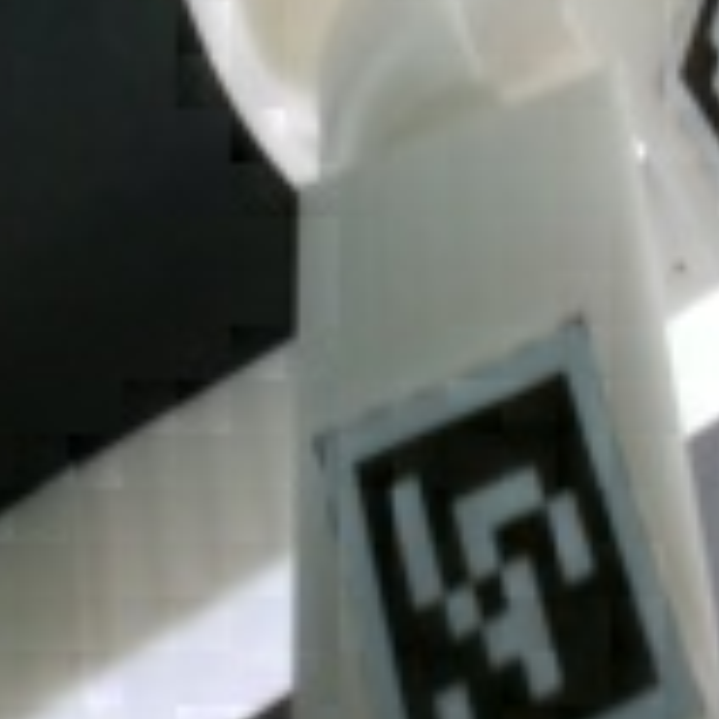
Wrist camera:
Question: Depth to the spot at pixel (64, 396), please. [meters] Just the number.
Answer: 0.199

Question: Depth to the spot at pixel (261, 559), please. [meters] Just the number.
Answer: 0.186

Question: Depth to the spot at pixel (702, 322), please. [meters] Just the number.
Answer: 0.192

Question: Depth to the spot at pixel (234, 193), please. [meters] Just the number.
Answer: 0.193

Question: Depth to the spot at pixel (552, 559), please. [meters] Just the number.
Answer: 0.083

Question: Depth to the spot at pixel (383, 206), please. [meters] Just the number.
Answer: 0.096

